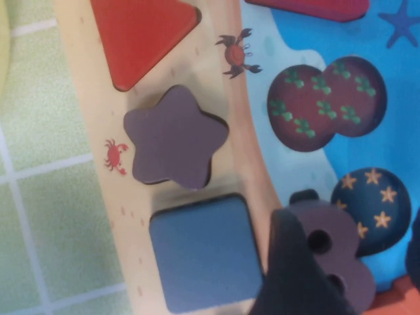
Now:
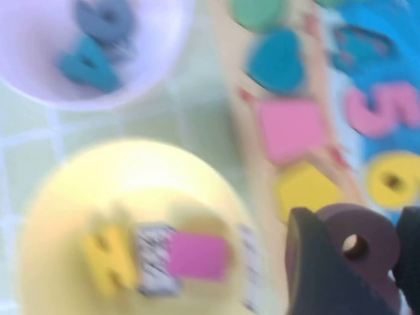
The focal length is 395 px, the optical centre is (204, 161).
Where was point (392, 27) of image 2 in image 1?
out of view
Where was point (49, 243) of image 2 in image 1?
out of view
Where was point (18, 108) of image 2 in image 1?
out of view
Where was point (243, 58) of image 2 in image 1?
out of view
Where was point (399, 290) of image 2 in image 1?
on the gripper
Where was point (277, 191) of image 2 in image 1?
out of view
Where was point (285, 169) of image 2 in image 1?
out of view
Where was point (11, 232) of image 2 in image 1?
out of view
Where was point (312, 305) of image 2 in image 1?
on the gripper
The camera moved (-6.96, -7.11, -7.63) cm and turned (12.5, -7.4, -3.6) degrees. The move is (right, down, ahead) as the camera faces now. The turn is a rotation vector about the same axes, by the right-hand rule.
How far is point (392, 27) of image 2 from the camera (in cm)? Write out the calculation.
In image 1: out of view, so can't triangulate
Estimated depth ≈ 24.4 cm
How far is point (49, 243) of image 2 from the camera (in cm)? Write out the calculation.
In image 1: out of view, so can't triangulate
Estimated depth ≈ 22.3 cm
